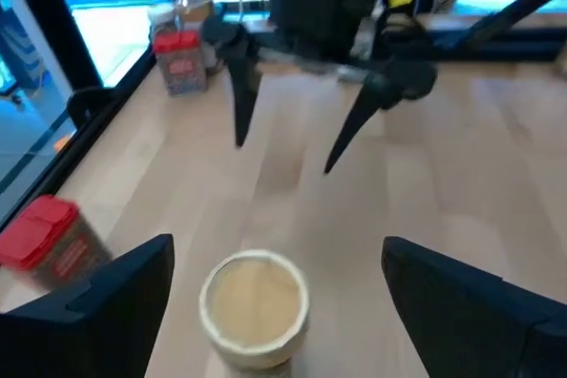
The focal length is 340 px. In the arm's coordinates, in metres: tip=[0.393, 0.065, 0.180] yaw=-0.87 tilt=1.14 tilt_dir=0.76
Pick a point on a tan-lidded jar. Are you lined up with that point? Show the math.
Tan-lidded jar: pixel (254, 305)
Going straight down, the gripper lands at: (279, 344)
Offset right in the picture: about -0.012 m
Offset up in the picture: about 0.020 m
Picture right, in the arm's axes = (cos(yaw), sin(yaw)) = (cos(-0.87), sin(-0.87)) = (0.645, -0.764)
Picture up, in the arm's axes = (-sin(yaw), cos(yaw)) = (0.764, 0.645)
Move = offset right * picture right + offset up * picture up = -0.012 * (0.645, -0.764) + 0.020 * (0.764, 0.645) = (0.008, 0.022) m
New position = tip + move = (0.393, 0.065) + (0.008, 0.022) = (0.401, 0.087) m
Length of the move = sqrt(0.008^2 + 0.022^2) = 0.023 m
Lined up (within 0.02 m)? 0.023 >= 0.02, so no
